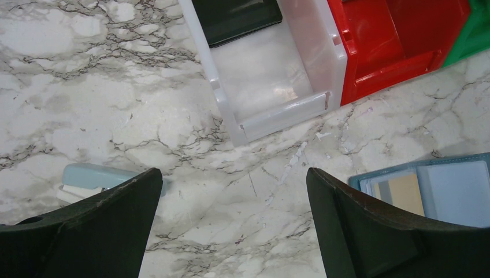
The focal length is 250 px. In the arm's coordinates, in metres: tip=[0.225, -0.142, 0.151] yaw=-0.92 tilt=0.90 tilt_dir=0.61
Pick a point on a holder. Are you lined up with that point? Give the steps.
Holder: at (457, 190)
Going straight down, the gripper lands at: (233, 161)
Error right in the picture ~ 0.247 m
Error up in the picture ~ -0.032 m
Picture right, in the arm's axes = (cos(yaw), sin(yaw)) = (cos(-0.92), sin(-0.92)) = (0.606, -0.796)
Picture up, in the arm's axes = (-sin(yaw), cos(yaw)) = (0.796, 0.606)
Move = error right * picture right + error up * picture up = 0.247 * (0.606, -0.796) + (-0.032) * (0.796, 0.606) = (0.124, -0.216) m
Goal = tip + move = (0.225, -0.142) + (0.124, -0.216) = (0.349, -0.358) m
Distance to move = sqrt(0.124**2 + (-0.216)**2) = 0.249 m
Lined up (within 0.02 m)? 0.249 >= 0.02, so no
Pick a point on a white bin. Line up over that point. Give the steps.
White bin: at (277, 110)
Going straight down, the gripper lands at: (233, 161)
Error right in the picture ~ 0.042 m
Error up in the picture ~ 0.052 m
Picture right, in the arm's axes = (cos(yaw), sin(yaw)) = (cos(-0.92), sin(-0.92)) = (0.606, -0.796)
Picture up, in the arm's axes = (-sin(yaw), cos(yaw)) = (0.796, 0.606)
Move = error right * picture right + error up * picture up = 0.042 * (0.606, -0.796) + 0.052 * (0.796, 0.606) = (0.067, -0.002) m
Goal = tip + move = (0.225, -0.142) + (0.067, -0.002) = (0.292, -0.144) m
Distance to move = sqrt(0.067**2 + (-0.002)**2) = 0.067 m
Already lined up (within 0.02 m)? 0.067 >= 0.02, so no
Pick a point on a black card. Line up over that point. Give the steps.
Black card: at (237, 17)
Going straight down, the gripper lands at: (233, 161)
Error right in the picture ~ 0.005 m
Error up in the picture ~ 0.161 m
Picture right, in the arm's axes = (cos(yaw), sin(yaw)) = (cos(-0.92), sin(-0.92)) = (0.606, -0.796)
Picture up, in the arm's axes = (-sin(yaw), cos(yaw)) = (0.796, 0.606)
Move = error right * picture right + error up * picture up = 0.005 * (0.606, -0.796) + 0.161 * (0.796, 0.606) = (0.131, 0.094) m
Goal = tip + move = (0.225, -0.142) + (0.131, 0.094) = (0.356, -0.048) m
Distance to move = sqrt(0.131**2 + 0.094**2) = 0.161 m
Already lined up (within 0.02 m)? 0.161 >= 0.02, so no
